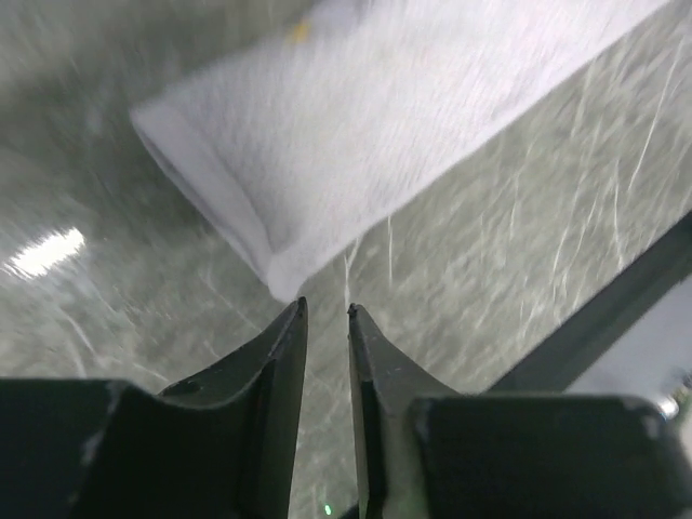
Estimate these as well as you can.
pixel 82,92 range from camera:
13.6 centimeters
pixel 292,163 range from camera:
17.8 centimeters
pixel 561,274 range from camera:
36.3 centimeters
pixel 404,328 range from camera:
28.0 centimeters
pixel 587,98 range from camera:
27.6 centimeters
pixel 154,112 range from camera:
14.7 centimeters
pixel 603,244 camera depth:
38.1 centimeters
